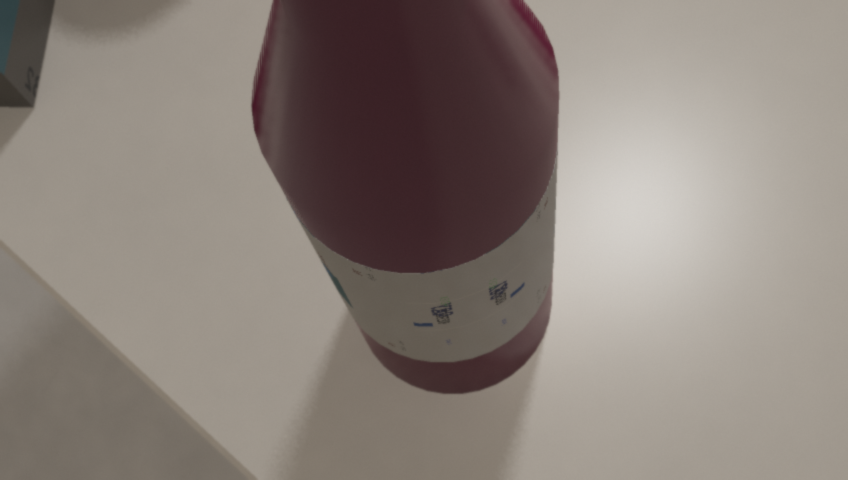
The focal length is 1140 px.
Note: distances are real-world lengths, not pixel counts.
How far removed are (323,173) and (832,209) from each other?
0.203 meters

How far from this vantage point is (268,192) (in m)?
0.367

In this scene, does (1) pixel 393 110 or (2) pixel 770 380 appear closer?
(1) pixel 393 110

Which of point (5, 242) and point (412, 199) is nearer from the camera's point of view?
point (412, 199)

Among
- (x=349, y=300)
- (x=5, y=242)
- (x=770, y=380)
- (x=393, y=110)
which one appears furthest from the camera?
(x=5, y=242)

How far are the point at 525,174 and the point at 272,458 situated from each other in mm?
161

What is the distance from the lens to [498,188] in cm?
20.8

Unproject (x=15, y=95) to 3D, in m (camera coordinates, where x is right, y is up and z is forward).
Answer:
(-0.136, 0.048, 0.377)

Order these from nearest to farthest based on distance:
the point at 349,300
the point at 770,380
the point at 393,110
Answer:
the point at 393,110
the point at 349,300
the point at 770,380

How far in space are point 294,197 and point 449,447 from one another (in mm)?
141

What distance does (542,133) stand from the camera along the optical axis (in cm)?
21.1

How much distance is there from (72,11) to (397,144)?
0.809 feet

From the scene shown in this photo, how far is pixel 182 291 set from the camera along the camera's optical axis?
1.175 feet

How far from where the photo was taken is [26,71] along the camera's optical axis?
37.9 cm

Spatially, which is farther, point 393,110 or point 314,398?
point 314,398

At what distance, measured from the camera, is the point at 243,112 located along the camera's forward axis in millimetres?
378

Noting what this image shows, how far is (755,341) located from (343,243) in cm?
16.3

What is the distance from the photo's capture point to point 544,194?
23.4 cm

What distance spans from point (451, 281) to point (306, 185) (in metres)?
0.045

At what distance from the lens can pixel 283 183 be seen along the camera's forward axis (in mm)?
215

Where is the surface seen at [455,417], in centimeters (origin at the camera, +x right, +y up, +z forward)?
(0.9, -5.3, 33.6)

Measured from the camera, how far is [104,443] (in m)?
1.196

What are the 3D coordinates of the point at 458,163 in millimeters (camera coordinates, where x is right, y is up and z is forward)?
(6, 13, 198)
